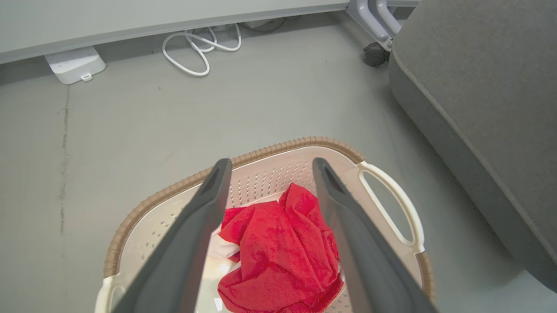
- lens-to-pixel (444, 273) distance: 36.5 centimetres.
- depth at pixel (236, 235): 30.4 centimetres.
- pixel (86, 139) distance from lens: 38.3 centimetres.
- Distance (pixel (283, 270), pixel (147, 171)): 28.4 centimetres.
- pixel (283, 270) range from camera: 28.1 centimetres.
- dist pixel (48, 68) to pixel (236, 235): 55.2 centimetres.
